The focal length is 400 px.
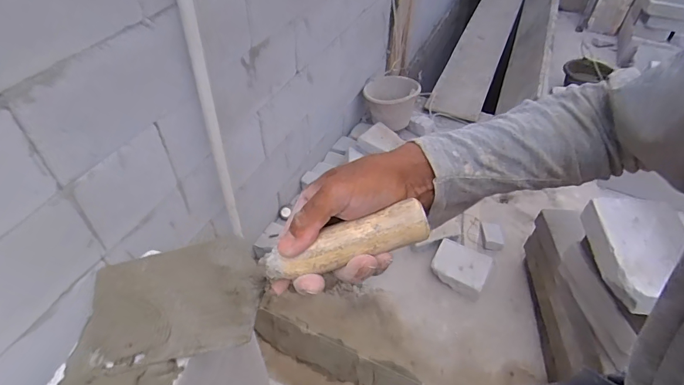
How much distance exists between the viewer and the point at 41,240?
747 mm

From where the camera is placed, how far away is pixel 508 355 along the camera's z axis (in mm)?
1393

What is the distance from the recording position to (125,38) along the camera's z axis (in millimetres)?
753

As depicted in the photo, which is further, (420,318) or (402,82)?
(402,82)

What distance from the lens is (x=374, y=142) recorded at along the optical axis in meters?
1.920

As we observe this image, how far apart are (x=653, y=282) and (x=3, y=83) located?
128.0cm

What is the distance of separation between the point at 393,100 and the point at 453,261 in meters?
0.977

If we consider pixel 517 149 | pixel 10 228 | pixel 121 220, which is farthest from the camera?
pixel 121 220

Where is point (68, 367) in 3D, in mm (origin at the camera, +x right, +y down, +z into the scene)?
(-224, 143, 331)

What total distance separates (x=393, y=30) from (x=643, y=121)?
2363 millimetres

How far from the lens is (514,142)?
0.339m

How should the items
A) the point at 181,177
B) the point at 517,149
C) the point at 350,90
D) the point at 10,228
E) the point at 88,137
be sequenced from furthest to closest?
1. the point at 350,90
2. the point at 181,177
3. the point at 88,137
4. the point at 10,228
5. the point at 517,149

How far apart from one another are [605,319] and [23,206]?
133.2 cm

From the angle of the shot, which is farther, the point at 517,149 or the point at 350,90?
the point at 350,90

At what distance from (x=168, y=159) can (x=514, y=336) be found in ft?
4.225

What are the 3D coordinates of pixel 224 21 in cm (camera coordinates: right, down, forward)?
(-29.3, -42.6, 100.6)

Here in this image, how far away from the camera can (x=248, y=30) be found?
113.2 cm

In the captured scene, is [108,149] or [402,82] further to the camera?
[402,82]

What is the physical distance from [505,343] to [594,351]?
346 mm

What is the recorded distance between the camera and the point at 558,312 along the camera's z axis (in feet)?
4.282

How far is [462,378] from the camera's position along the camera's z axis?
4.377 feet

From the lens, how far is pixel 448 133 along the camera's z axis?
33.8 centimetres

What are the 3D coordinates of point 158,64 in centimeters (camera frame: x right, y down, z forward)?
(-38.4, -26.9, 84.6)
